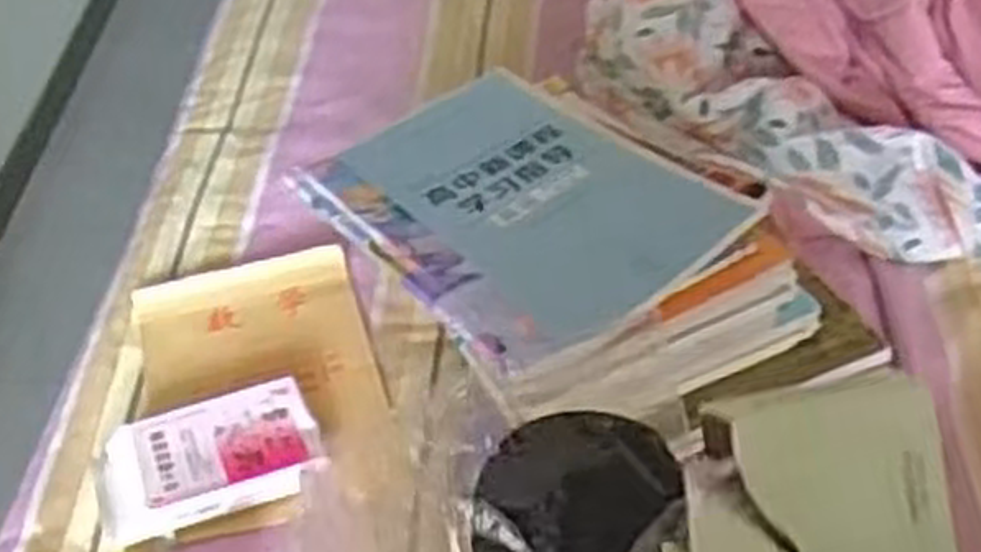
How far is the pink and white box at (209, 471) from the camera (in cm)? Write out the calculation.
Edges: (98, 494), (318, 425)
Real size ≈ 17.6 cm
Size in the image = sqrt((318 - 98)^2 + (494 - 425)^2) = 231 px
Focal length ≈ 1240 px
Distance = focal length * real size / size in the image = 1240 * 17.6 / 231 = 94.5 cm
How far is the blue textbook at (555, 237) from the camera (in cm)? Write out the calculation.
Edges: (294, 177), (762, 216)
Real size ≈ 34.5 cm
Size in the image = sqrt((762 - 294)^2 + (216 - 177)^2) = 470 px
Distance = focal length * real size / size in the image = 1240 * 34.5 / 470 = 91.0 cm
